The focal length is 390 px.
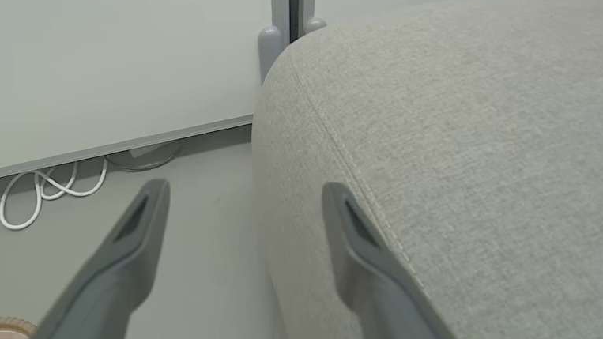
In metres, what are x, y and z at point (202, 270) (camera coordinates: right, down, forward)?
(-0.148, 0.152, 0.564)

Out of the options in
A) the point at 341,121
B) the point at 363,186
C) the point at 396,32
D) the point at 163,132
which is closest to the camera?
the point at 363,186

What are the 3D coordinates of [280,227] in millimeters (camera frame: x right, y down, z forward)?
(-17, 45, 304)

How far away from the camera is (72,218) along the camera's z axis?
2.062 ft

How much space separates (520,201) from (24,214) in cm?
74.2

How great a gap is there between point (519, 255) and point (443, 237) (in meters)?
0.030

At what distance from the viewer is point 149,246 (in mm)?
82

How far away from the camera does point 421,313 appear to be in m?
0.071

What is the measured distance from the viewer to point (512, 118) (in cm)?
22.8

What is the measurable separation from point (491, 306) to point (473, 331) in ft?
0.040

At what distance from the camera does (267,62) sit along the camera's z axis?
66.3cm

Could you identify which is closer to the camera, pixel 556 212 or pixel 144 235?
pixel 144 235

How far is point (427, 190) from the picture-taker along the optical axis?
204mm

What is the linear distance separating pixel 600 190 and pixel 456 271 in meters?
0.077

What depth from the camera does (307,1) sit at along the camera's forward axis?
625mm

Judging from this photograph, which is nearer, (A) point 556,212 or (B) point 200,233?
(A) point 556,212

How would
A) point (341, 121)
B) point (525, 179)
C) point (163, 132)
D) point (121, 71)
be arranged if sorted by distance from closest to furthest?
point (525, 179), point (341, 121), point (121, 71), point (163, 132)

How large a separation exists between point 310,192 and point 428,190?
7.8cm

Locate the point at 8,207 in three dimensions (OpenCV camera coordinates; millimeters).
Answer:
(-540, 70, 640)

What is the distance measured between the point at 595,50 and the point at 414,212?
0.187m

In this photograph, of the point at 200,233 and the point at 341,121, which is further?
the point at 200,233

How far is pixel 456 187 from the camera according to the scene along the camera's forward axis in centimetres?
20.0

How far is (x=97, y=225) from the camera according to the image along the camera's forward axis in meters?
0.620
